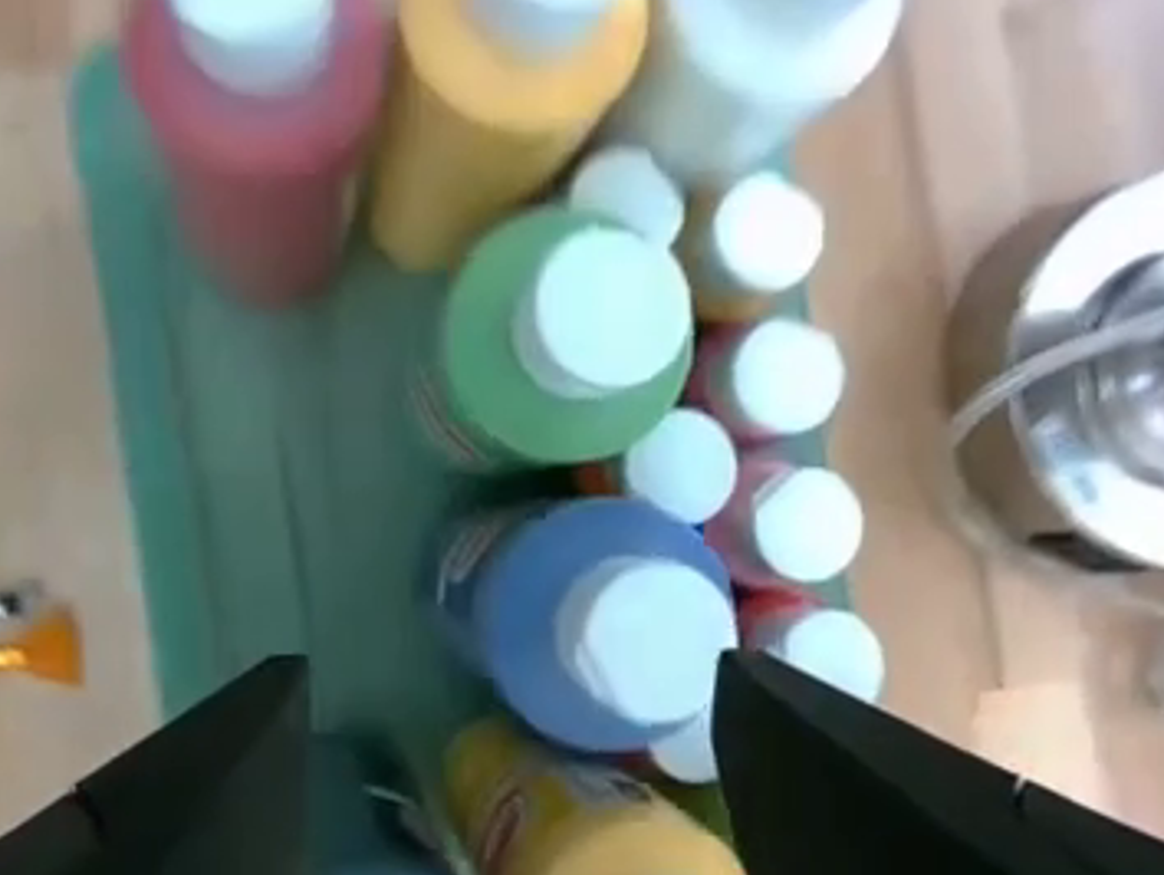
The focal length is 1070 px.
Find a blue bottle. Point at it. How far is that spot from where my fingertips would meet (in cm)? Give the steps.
Where the fingertips would meet: at (540, 705), depth ≈ 10.9 cm
Blue bottle: at (590, 613), depth ≈ 18.0 cm
Forward = object depth − fingertip depth = 18.0 − 10.9 = 7.1 cm
Right of the fingertips ≈ 1.5 cm
Down from the fingertips ≈ -0.3 cm
Distance = √(forward² + right² + down²) = √(7.1² + 1.5² + (-0.3)²) = 7.3 cm
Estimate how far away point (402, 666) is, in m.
0.34
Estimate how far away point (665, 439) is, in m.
0.25
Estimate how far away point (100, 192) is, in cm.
33.0
